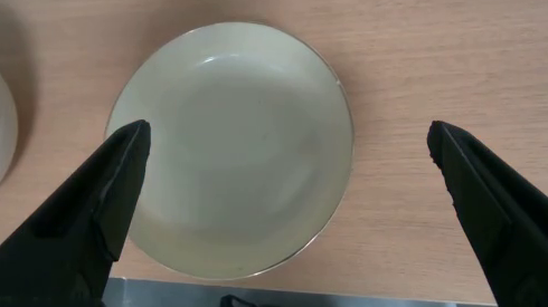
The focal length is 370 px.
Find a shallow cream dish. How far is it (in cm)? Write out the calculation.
Pixel: (233, 150)
Edges: (204, 26), (262, 273)
Size in the image = √((262 − 204)² + (273 − 26)²) = 254 px
Physical size ≈ 15.7 cm
Distance from the camera = focal length × physical size ÷ size in the image = 370 × 15.7 ÷ 254 = 22.9 cm
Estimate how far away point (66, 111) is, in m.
0.264
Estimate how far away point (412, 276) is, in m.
0.190
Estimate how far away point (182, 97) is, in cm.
24.7
